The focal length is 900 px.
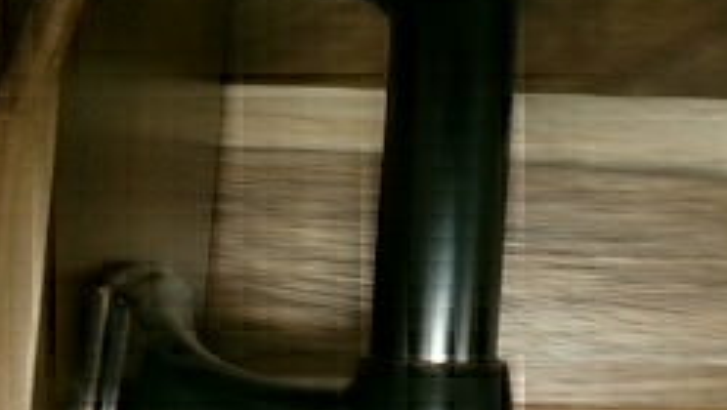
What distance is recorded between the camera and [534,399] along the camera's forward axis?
208mm

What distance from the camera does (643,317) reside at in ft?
0.677

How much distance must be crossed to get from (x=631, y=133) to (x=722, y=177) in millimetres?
24

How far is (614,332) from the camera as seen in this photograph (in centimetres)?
20.7

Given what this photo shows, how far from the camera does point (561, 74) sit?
20.9 cm

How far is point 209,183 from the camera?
0.207 metres

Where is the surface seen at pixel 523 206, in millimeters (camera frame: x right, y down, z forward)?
(37, 0, 209)

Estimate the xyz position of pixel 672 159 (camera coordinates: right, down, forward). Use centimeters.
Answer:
(7.3, -1.1, 20.7)

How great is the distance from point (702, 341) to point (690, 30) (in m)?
0.074

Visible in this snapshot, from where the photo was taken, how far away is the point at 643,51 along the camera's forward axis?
0.209 m

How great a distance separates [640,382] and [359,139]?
8.7 cm

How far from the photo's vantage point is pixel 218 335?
0.212 metres

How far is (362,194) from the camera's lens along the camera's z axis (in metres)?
0.210

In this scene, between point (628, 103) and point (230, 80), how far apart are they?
0.093m

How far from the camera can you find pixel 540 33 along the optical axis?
0.690ft

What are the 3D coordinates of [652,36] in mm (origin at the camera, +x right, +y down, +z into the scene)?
(68, -40, 209)

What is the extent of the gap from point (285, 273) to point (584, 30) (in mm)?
90
